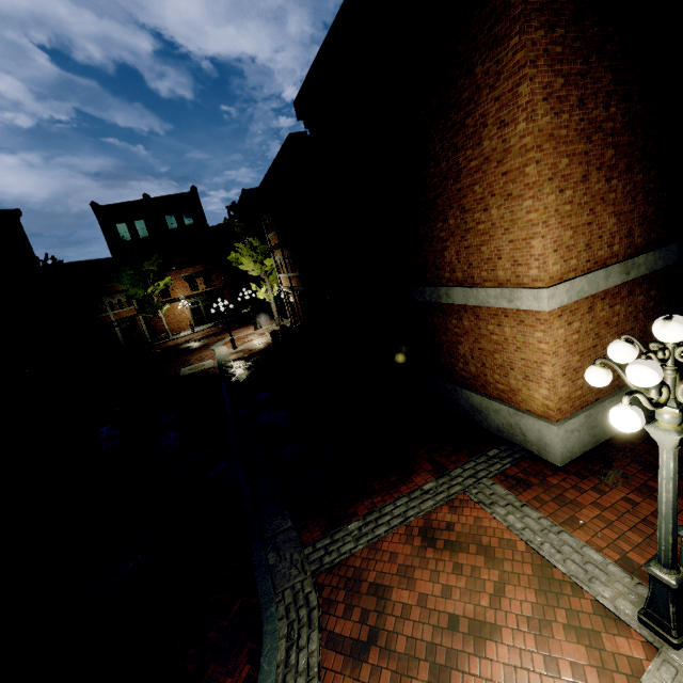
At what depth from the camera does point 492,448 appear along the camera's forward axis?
757cm

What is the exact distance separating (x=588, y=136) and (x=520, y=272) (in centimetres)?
239

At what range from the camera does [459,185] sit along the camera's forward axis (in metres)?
6.93

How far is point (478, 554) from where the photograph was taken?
5297 mm

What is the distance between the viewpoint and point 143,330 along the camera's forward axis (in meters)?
38.8

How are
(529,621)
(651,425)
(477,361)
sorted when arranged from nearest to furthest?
1. (651,425)
2. (529,621)
3. (477,361)

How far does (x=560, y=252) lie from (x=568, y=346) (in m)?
1.74

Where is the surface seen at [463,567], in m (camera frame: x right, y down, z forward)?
(1.84, 3.40, 5.15)

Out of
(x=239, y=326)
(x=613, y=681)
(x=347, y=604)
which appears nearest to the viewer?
(x=613, y=681)

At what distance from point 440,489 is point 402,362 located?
528 cm

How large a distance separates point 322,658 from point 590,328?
274 inches

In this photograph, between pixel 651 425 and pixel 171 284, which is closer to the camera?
pixel 651 425

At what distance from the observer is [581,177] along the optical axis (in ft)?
19.0

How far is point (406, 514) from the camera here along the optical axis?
635 centimetres

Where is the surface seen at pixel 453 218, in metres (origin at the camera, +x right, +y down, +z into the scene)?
(2.41, -2.66, 7.37)

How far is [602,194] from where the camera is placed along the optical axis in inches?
238

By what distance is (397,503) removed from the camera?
263 inches

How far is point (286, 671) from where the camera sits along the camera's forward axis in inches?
173

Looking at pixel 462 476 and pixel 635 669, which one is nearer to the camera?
pixel 635 669

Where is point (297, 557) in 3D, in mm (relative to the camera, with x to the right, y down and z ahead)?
(-778, 3794, 5996)

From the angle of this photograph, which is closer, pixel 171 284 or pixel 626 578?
pixel 626 578

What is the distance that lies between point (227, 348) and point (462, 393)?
19969 millimetres

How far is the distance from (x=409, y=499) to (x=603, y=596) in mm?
3083
